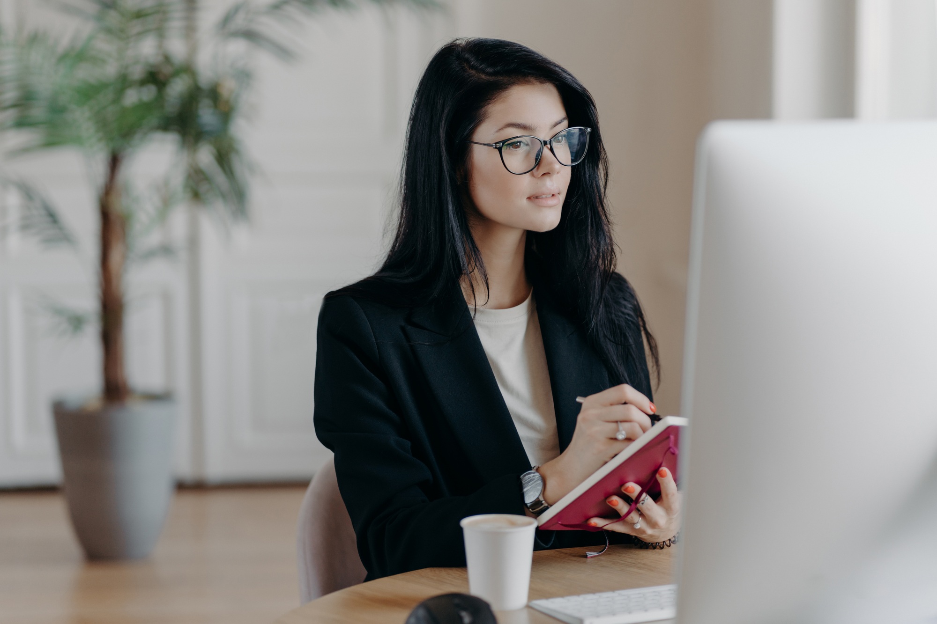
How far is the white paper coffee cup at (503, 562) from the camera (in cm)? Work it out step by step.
Edge pixels: (498, 513), (498, 610)
Real span ≈ 10.4 cm
Apparent span = 610 − 513 = 97 px
Focal length ≈ 2010 px
Depth = focal length × real span / apparent span = 2010 × 10.4 / 97 = 215.5 cm
